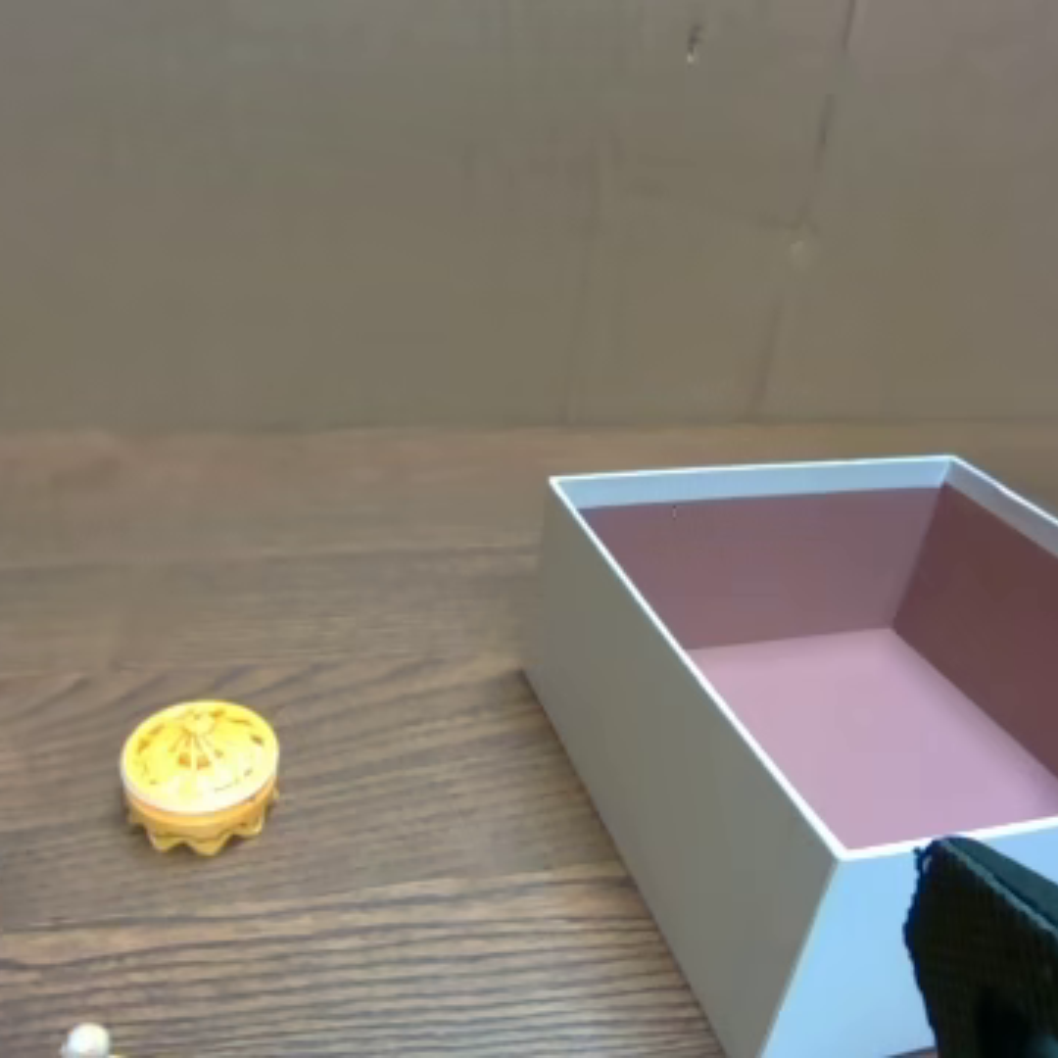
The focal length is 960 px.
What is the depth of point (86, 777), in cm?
33.7
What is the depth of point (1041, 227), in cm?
64.6
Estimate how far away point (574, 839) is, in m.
0.33
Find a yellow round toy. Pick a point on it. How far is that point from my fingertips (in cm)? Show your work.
Where the fingertips would meet: at (442, 871), depth ≈ 9.5 cm
Yellow round toy: at (198, 768), depth ≈ 31.1 cm
Ahead = object depth - fingertip depth = 31.1 - 9.5 = 21.6 cm
Right of the fingertips ≈ -8.2 cm
Down from the fingertips ≈ 4.3 cm
Straight-line distance = √(ahead² + right² + down²) = √(21.6² + (-8.2)² + 4.3²) = 23.5 cm
